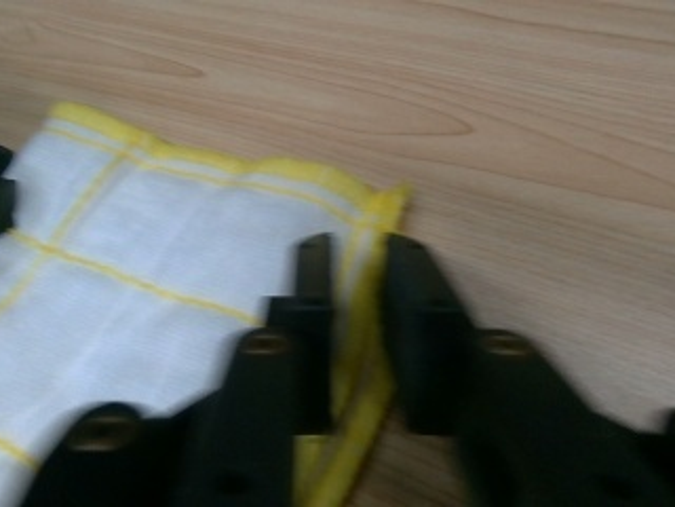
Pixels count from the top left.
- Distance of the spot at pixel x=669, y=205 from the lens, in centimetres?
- Maybe 11.9 cm.
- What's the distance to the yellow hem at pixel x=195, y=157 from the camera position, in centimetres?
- Somewhere near 13.2 cm.
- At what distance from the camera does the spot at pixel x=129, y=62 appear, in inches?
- Approximately 7.0 in.
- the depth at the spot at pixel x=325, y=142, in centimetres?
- 14.4 cm.
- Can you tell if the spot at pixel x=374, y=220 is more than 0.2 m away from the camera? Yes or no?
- No.
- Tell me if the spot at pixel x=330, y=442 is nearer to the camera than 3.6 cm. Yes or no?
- No.
